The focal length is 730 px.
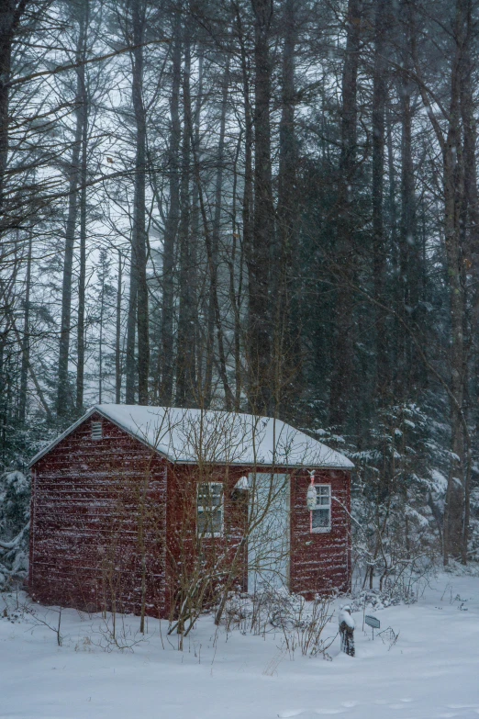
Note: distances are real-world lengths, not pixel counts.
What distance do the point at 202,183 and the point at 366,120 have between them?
6.46 metres

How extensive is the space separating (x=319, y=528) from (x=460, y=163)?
1105 cm

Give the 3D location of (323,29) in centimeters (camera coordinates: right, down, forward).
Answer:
(226, -887, 1962)

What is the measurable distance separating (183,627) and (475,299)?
634 inches

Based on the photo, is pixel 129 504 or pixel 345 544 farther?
pixel 345 544

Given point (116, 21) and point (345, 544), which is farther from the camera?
point (116, 21)

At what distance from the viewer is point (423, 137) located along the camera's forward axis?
913 inches

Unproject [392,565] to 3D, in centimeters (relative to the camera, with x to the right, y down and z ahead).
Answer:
(273, 368, 1305)

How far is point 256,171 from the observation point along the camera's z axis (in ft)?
69.2

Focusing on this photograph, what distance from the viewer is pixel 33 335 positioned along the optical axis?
7535 millimetres

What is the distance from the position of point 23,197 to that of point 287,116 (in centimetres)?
1722

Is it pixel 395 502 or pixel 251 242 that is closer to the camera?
pixel 395 502

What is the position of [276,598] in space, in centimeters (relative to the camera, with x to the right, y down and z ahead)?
(55, 356, 1088)

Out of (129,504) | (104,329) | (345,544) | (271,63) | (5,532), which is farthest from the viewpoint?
(104,329)

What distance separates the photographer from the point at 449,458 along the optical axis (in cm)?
1959

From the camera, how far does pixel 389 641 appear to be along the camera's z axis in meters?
9.85

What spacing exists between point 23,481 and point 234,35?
1336 cm

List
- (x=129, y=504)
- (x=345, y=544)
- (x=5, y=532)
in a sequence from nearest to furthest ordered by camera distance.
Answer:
(x=129, y=504) → (x=345, y=544) → (x=5, y=532)

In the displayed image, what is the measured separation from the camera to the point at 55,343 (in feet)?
79.0

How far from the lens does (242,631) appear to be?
9977mm

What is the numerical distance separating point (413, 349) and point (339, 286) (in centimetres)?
473

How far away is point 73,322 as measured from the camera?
26.6 metres

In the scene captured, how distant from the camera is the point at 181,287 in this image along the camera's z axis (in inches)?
945
